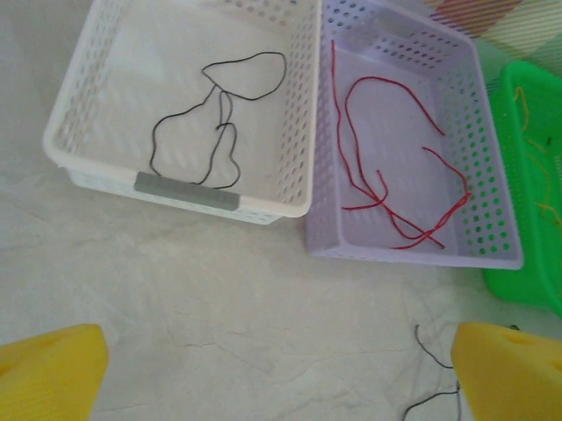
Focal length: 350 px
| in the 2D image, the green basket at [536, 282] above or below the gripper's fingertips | above |
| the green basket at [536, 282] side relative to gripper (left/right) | right |
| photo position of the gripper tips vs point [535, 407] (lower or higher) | higher |
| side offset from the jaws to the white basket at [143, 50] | 14 cm to the left |
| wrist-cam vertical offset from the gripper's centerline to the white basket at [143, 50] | 7 cm up |
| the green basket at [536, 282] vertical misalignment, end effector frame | 17 cm down |
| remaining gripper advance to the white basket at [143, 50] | 34 cm |
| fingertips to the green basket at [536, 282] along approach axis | 24 cm |
